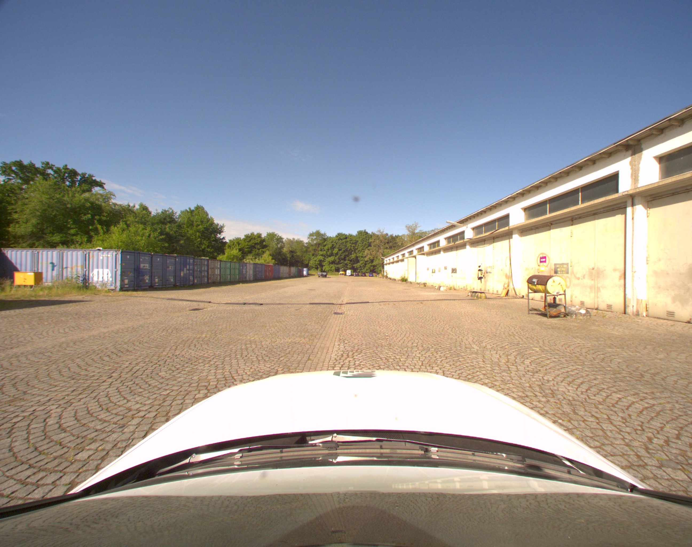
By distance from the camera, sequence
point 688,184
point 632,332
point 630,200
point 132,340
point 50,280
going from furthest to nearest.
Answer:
point 50,280 → point 630,200 → point 688,184 → point 632,332 → point 132,340

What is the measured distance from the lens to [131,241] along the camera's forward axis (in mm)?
25195

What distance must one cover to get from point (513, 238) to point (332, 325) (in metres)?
12.3

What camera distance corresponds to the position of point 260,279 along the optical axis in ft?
135

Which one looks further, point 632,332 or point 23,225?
point 23,225

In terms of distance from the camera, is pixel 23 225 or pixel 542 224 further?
pixel 23 225

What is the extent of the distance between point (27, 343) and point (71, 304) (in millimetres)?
7243

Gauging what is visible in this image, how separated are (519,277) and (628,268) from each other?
5.70 metres

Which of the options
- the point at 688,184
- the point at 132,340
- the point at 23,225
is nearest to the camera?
the point at 132,340

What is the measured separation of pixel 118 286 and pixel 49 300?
4084mm

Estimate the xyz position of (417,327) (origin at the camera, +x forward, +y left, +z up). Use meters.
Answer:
(7.21, -1.85, -1.51)

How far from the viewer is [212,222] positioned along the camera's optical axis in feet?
197

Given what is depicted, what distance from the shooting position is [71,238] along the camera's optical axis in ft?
106

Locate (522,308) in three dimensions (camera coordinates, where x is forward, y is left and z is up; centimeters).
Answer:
(1025, -680, -143)

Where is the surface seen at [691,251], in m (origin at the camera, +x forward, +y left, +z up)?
(6.94, -9.13, 0.54)

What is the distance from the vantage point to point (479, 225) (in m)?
18.8

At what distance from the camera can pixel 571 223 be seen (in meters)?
10.8

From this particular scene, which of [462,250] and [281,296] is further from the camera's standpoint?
[462,250]

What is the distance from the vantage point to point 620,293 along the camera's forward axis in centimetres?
879

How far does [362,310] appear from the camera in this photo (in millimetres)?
10705

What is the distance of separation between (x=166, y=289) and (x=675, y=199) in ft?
86.7

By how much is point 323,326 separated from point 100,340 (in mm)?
5142

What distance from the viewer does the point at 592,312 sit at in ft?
30.5
